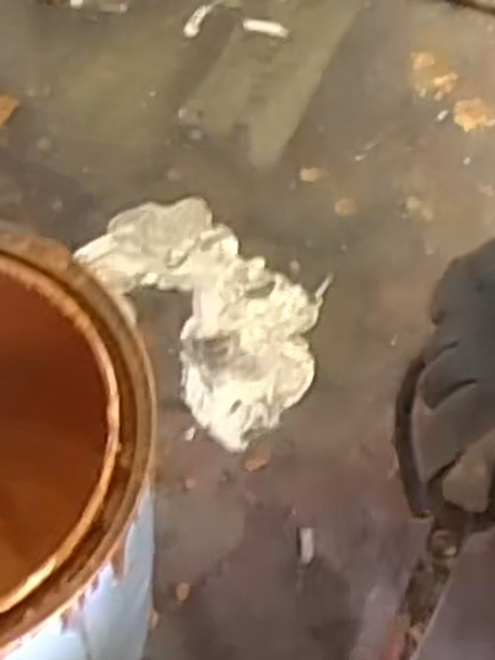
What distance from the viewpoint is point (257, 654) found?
19.21 inches

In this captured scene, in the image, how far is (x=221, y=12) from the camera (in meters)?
0.73

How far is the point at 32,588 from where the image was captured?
29.0 centimetres

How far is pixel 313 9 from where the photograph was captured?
750mm

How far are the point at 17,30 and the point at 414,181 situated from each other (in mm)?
311

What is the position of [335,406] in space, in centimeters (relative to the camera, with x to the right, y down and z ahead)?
(4.9, 4.2, 56.1)

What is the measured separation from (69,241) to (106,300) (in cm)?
29.2

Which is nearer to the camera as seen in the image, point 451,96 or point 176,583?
point 176,583

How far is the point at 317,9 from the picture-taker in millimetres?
750

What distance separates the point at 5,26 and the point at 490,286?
43.8 centimetres

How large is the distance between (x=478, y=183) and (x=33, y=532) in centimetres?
37.6

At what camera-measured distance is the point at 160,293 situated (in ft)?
1.94

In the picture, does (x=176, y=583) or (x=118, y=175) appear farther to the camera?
(x=118, y=175)

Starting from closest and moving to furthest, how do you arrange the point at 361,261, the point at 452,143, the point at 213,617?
the point at 213,617, the point at 361,261, the point at 452,143

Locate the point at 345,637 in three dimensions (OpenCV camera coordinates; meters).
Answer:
(0.048, 0.151, 0.497)

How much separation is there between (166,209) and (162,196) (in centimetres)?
1.3

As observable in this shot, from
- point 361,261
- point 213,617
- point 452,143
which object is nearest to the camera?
point 213,617

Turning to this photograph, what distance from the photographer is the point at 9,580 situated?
0.44 meters

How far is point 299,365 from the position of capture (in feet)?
1.88

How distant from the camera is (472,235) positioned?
0.64 m

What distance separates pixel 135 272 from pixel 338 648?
246mm

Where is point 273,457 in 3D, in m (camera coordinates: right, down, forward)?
(0.013, 0.069, 0.538)
